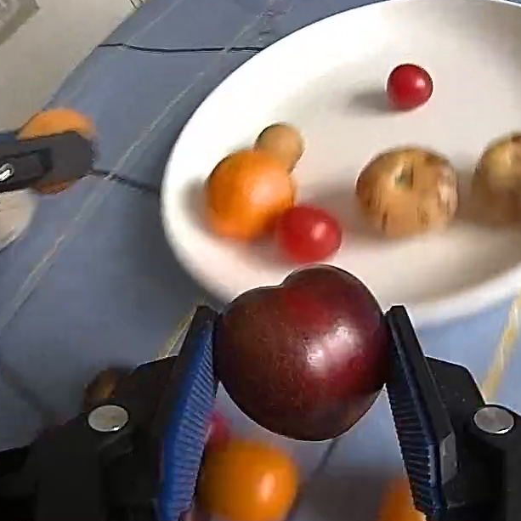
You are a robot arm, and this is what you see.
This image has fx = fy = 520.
In reality, the dark red plum is 4 centimetres wide.
Of the cherry tomato and the dark red plum, the one sitting further away is the cherry tomato.
The straight-line distance between the dark red plum at x=301, y=349 and the cherry tomato at x=409, y=86 is 23 centimetres.
